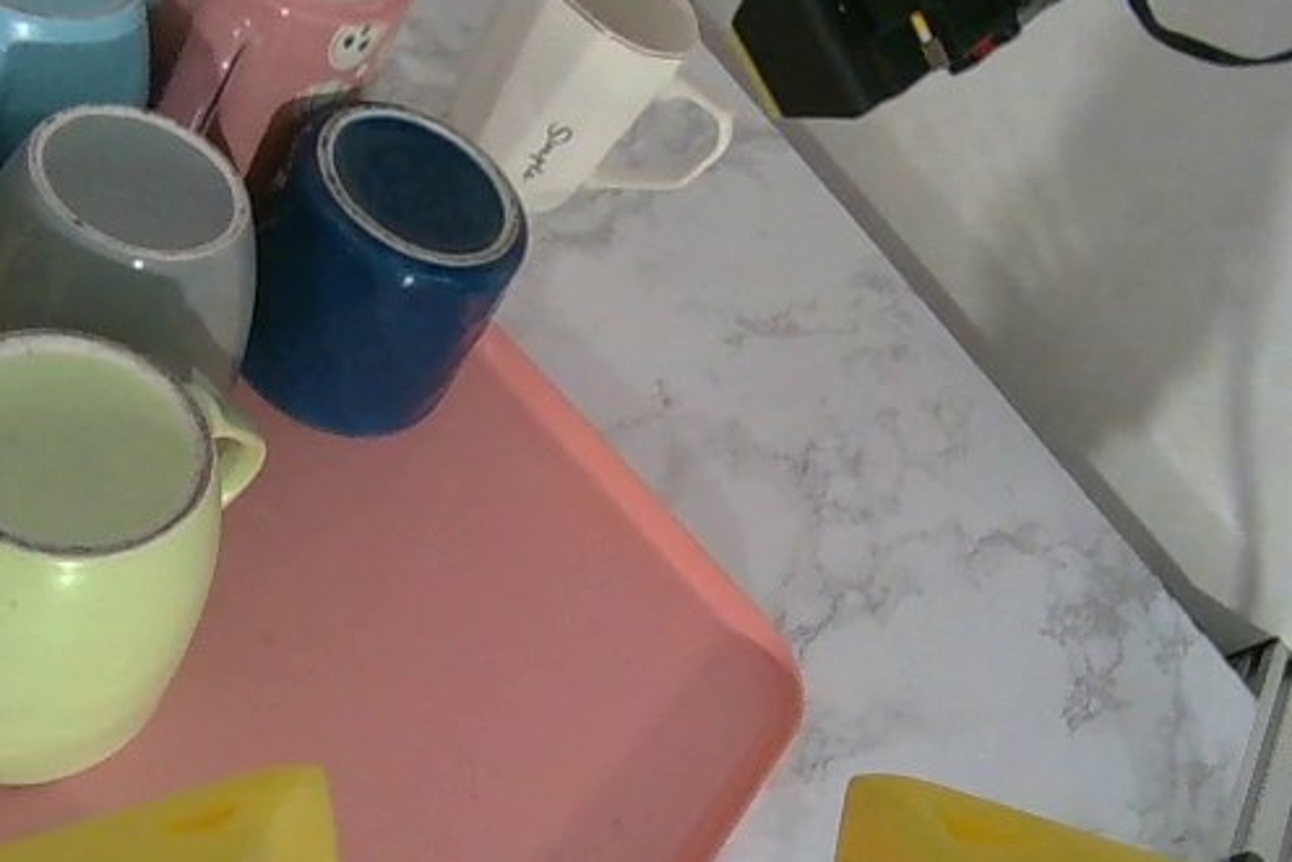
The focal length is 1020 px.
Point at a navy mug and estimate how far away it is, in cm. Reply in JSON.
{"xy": [389, 266], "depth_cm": 31.2}
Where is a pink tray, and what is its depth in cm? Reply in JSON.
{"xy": [530, 746], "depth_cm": 34.8}
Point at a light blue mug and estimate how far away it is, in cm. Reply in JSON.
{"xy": [11, 14], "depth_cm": 25.8}
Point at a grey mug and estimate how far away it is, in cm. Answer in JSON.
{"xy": [118, 225], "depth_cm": 24.4}
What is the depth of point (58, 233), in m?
0.238
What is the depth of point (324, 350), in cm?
34.0
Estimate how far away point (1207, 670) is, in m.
0.612
